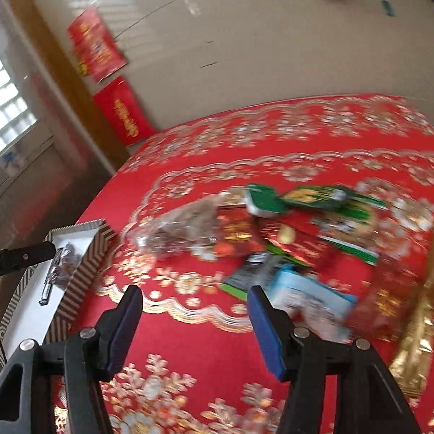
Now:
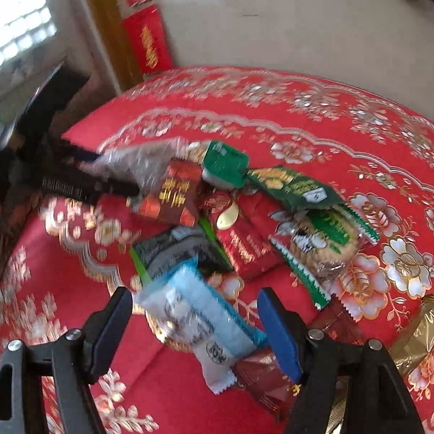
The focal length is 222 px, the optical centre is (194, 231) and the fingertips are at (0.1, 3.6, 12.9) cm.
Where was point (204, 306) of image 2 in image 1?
[311, 290]
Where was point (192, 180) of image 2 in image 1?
[246, 219]
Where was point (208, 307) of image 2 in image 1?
[314, 290]
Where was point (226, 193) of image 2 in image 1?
[272, 219]
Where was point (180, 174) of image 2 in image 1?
[234, 218]
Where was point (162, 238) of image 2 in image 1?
[247, 267]
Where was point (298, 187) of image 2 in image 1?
[325, 194]
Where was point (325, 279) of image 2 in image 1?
[367, 246]
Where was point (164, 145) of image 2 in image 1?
[205, 200]
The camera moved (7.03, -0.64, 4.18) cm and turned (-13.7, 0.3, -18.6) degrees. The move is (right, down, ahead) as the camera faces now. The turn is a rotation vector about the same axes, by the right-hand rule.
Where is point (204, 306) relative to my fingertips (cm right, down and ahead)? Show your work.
Same point in image 1: (311, 290)
Lens distortion: too large to triangulate
Depth ≈ 11.8 cm
Right of the camera ≈ 0.6 cm
Down from the camera ≈ 4.2 cm
Offset = (right, down, depth) - fingertips = (0.6, 4.2, 11.8) - (0.1, 3.6, 12.9) = (0.5, 0.6, -1.1) cm
Would the fingertips close on that exact spot? yes
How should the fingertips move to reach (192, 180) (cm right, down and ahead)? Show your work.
Same point in image 1: (246, 219)
Lens distortion: small
Corrected for the turn = (246, 219) rotated by (13.7, -0.3, 18.6) degrees = (256, 183)
Disparity in x = 256 - 192 = 64 px
Pixels from centre = 256 - 194 = 62 px
Depth = (focal length × move right - pixels from centre × move ahead) / disparity = (222 × 7.03 - 62 × 4.18) / 64 = (1560.66 - 259.16) / 64 = 1301.5 / 64 = 20.3 cm
Right of the camera = (x - centre x) × depth / focal length = (192 - 194) × 20.3 / 222 = -0.2 cm
Down from the camera = (y - centre y) × depth / focal length = (180 - 231) × 20.3 / 222 = -4.7 cm
Offset = (right, down, depth) - fingertips = (-0.2, -4.7, 20.3) - (0.1, 3.6, 12.9) = (-0.3, -8.3, 7.4) cm
Would the fingertips close on that exact spot? no
